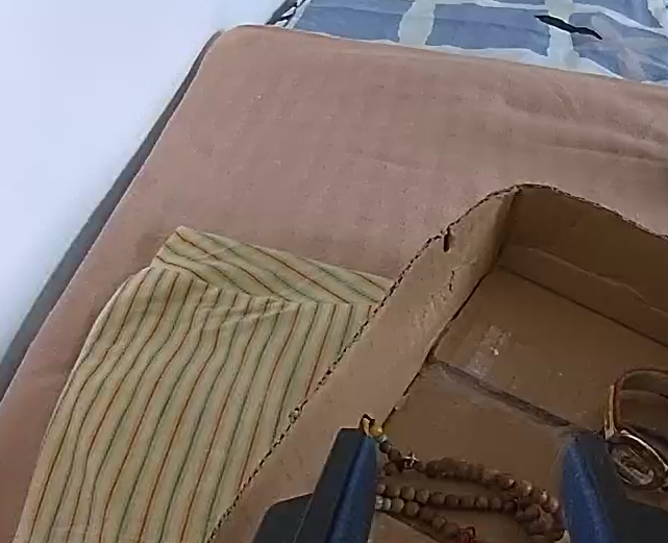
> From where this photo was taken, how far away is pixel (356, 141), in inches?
approx. 18.0 in
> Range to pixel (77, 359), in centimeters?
approx. 32.2 cm
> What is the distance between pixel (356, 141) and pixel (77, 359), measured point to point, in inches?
approx. 9.7 in
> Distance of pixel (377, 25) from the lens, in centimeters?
approx. 64.2 cm
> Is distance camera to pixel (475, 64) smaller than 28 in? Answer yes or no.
yes
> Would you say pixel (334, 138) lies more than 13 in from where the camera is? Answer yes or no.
yes
